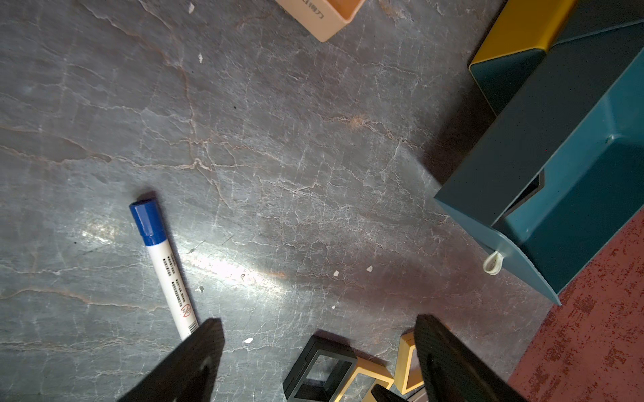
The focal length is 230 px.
[request] In gripper terms, how much left/right and up/down until the tool tip points at the marker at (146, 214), in centimeters? Return JSON. Positive means right and up.
[reply] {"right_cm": -12.6, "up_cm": 0.5}
[request] How far ahead of the fingertips, along the approach axis, is the marker, in centimeters? Return JSON.
[reply] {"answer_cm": 8.0}
